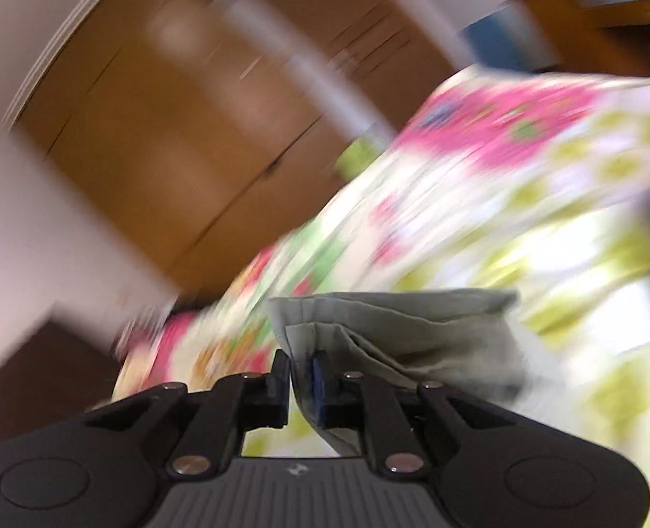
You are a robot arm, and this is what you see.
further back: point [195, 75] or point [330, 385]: Point [195, 75].
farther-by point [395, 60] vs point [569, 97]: 1905 millimeters.
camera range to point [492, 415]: 72 millimeters.
